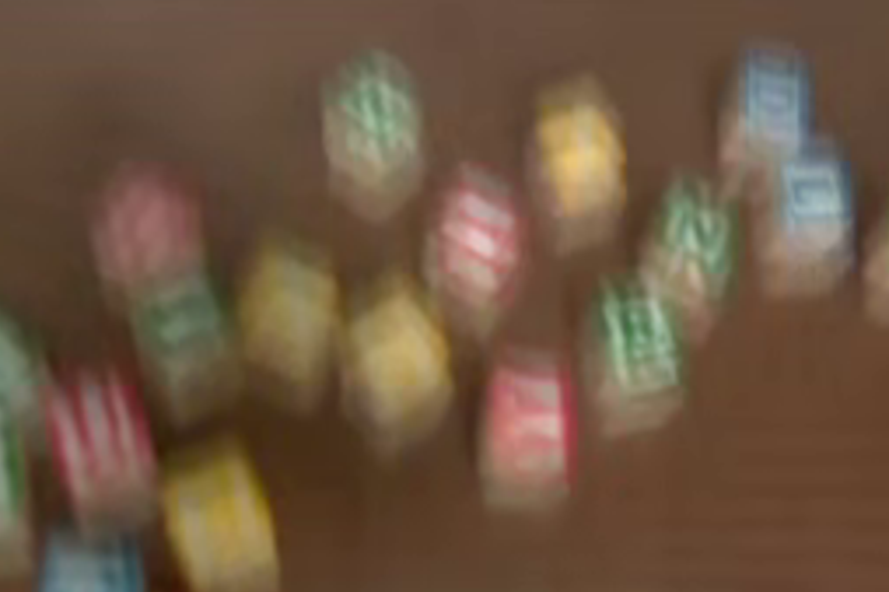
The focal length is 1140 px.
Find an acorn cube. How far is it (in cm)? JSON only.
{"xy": [376, 138], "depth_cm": 45.7}
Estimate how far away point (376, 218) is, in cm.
47.3
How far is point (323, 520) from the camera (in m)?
0.409
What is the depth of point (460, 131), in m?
0.501
